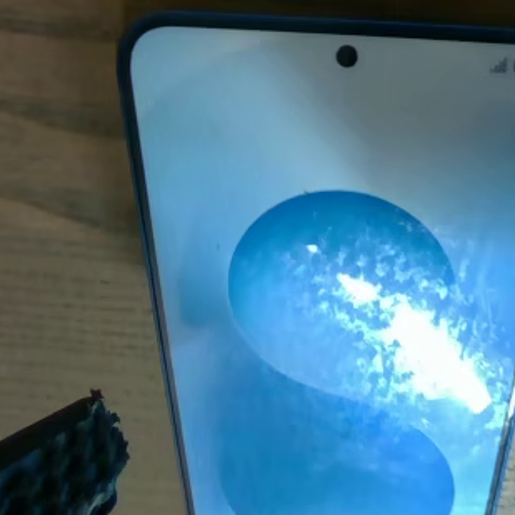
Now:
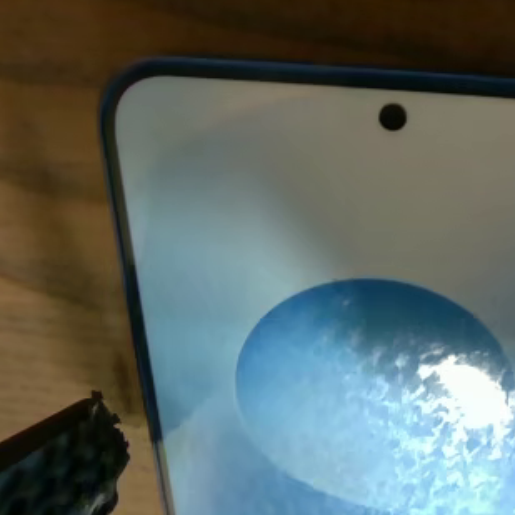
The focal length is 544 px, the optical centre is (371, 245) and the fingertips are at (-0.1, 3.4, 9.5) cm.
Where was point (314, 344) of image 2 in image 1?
[291, 249]
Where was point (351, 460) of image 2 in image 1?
[325, 353]
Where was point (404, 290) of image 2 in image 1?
[362, 200]
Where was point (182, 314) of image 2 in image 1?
[184, 226]
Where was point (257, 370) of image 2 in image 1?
[245, 275]
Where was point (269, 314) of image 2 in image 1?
[254, 223]
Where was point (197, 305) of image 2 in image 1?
[196, 217]
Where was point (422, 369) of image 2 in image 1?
[379, 268]
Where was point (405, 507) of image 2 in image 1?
[371, 395]
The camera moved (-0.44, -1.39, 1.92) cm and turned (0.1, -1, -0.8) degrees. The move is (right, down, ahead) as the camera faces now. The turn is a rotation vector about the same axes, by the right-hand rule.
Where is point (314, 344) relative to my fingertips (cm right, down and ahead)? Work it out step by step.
In image 1: (291, 249)
Lens distortion: small
Without the rotation = (291, 249) rotated by (-0.1, 1, 0.8) degrees = (301, 249)
Shift in y = 249 - 344 = -95 px
Pixels from centre = 249 - 245 = 4 px
Depth = (focal length * move down - pixels from centre * move ahead) / shift = (544 * (-1.39) - 4 * 1.92) / (-95) = (-756.16 - 7.68) / (-95) = -763.84 / (-95) = 8.0 cm
Right of the camera = (x - centre x) * depth / focal length = (314 - 371) * 8.0 / 544 = -0.8 cm
Down from the camera = (y - centre y) * depth / focal length = (344 - 245) * 8.0 / 544 = 1.5 cm
Offset = (right, down, depth) - fingertips = (-0.8, 1.5, 8.0) - (-0.1, 3.4, 9.5) = (-0.7, -1.9, -1.5) cm
If I closed now, would that point be between the fingertips? no
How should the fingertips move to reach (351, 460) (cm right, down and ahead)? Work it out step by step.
In image 1: (325, 353)
Lens distortion: small
Without the rotation = (325, 353) rotated by (-0.1, 1, 0.8) degrees = (333, 353)
Shift in y = 353 - 460 = -107 px
Pixels from centre = 353 - 245 = 108 px
Depth = (focal length * move down - pixels from centre * move ahead) / shift = (544 * (-1.39) - 108 * 1.92) / (-107) = (-756.16 - 207.36) / (-107) = -963.52 / (-107) = 9.0 cm
Right of the camera = (x - centre x) * depth / focal length = (351 - 371) * 9.0 / 544 = -0.3 cm
Down from the camera = (y - centre y) * depth / focal length = (460 - 245) * 9.0 / 544 = 3.6 cm
Offset = (right, down, depth) - fingertips = (-0.3, 3.6, 9.0) - (-0.1, 3.4, 9.5) = (-0.2, 0.2, -0.5) cm
If I closed now, would that point be between the fingertips? yes
